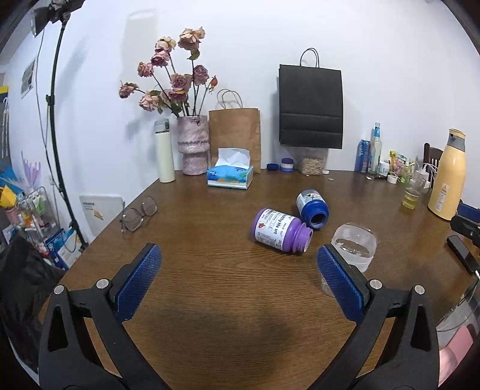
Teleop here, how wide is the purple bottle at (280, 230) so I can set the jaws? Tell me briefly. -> Width-wise, the purple bottle at (280, 230) comes in at 0.061 metres.
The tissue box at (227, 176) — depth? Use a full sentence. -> The z-distance from the camera to the tissue box at (227, 176) is 0.580 metres.
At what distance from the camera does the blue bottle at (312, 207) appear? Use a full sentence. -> The camera's distance to the blue bottle at (312, 207) comes out to 0.357 metres.
